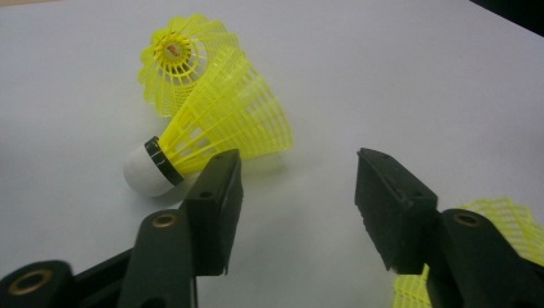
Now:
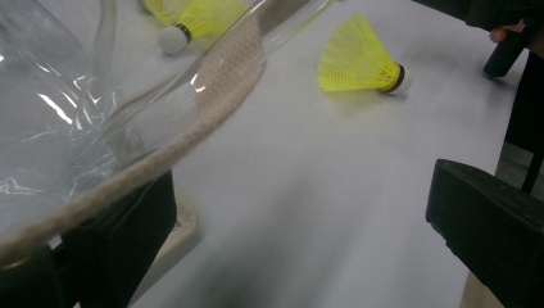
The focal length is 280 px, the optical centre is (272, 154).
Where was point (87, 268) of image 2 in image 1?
on the gripper
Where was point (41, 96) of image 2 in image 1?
out of view
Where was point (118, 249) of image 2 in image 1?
on the gripper
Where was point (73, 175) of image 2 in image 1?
out of view
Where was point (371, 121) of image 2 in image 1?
out of view
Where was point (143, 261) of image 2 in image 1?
on the gripper
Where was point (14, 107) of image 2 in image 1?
out of view
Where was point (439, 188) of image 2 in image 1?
on the gripper
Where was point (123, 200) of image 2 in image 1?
on the gripper
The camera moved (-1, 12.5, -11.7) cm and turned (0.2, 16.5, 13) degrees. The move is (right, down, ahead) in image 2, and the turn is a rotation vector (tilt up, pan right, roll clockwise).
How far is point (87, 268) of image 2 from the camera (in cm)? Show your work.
In image 1: it moves with the camera, so can't triangulate
Depth by eye: about 5.6 cm
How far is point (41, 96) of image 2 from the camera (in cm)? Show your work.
In image 1: out of view, so can't triangulate
Depth by eye: about 17.6 cm
